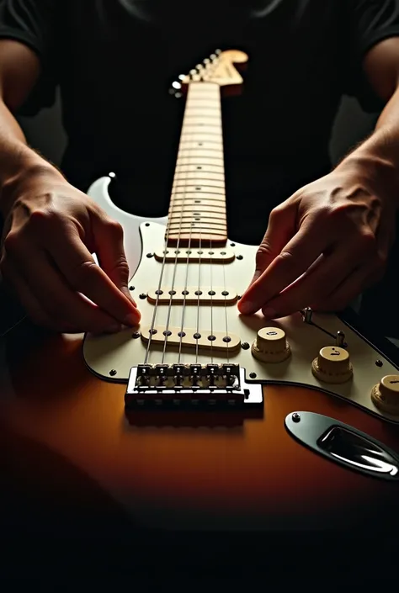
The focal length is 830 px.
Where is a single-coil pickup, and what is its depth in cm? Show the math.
Pixel: (191, 338)
Edges: (141, 333), (240, 343)
Apparent size = √((240 - 141)² + (343 - 333)²) = 100 px
Physical size ≈ 7.7 cm
Distance from the camera = focal length · physical size / apparent size = 830 · 7.7 / 100 = 63.9 cm
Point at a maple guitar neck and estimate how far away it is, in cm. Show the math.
Pixel: (199, 172)
Edges: (195, 245), (204, 82)
Apparent size = √((204 - 195)² + (245 - 82)²) = 163 px
Physical size ≈ 17.3 cm
Distance from the camera = focal length · physical size / apparent size = 830 · 17.3 / 163 = 88.1 cm
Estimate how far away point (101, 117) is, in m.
1.094
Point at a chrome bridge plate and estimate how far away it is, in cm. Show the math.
Pixel: (190, 387)
Edges: (128, 385), (261, 389)
Apparent size = √((261 - 128)² + (389 - 385)²) = 133 px
Physical size ≈ 9.5 cm
Distance from the camera = focal length · physical size / apparent size = 830 · 9.5 / 133 = 59.3 cm
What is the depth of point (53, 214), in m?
0.657
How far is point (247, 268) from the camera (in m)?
0.745
